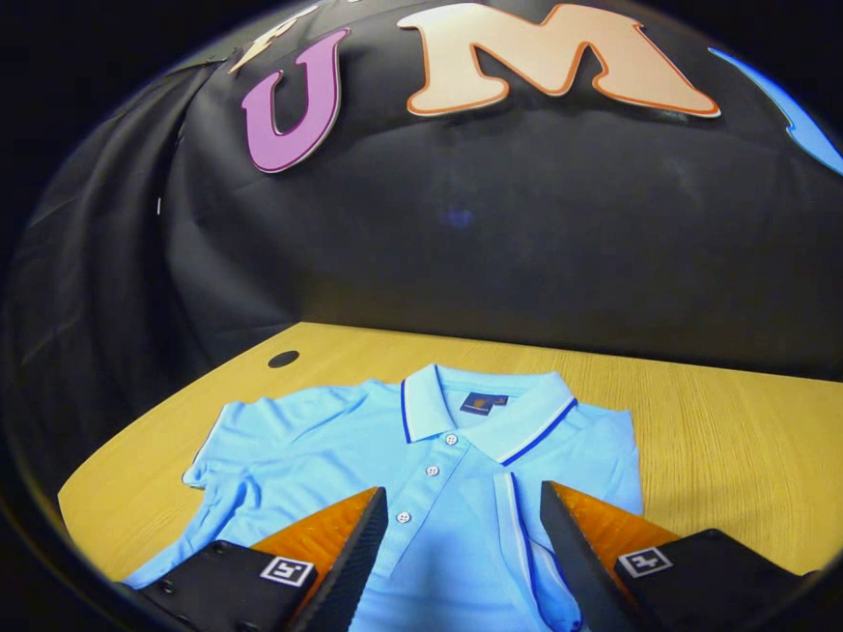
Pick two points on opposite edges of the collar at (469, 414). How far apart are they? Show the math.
Real size ≈ 14.7 cm
Endpoints: (402, 410), (560, 420)
Apparent size = √((560 - 402)² + (420 - 410)²) = 158 px
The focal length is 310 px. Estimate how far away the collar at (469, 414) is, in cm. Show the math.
Distance from the camera = focal length · real size / apparent size = 310 · 14.7 / 158 = 28.8 cm
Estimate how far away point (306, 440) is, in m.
0.27
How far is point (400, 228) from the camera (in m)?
0.36
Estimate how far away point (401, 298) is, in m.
0.44
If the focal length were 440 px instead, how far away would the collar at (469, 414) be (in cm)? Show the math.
Distance from the camera = focal length · real size / apparent size = 440 · 14.7 / 158 = 40.9 cm
